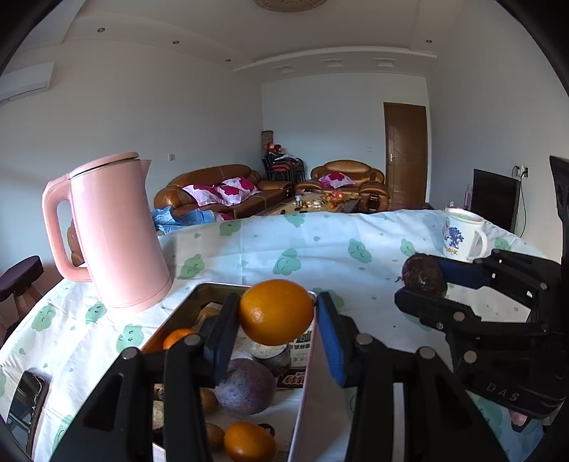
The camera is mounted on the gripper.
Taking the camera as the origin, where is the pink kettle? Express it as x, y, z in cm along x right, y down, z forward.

(-22.2, -6.4, 20.9)

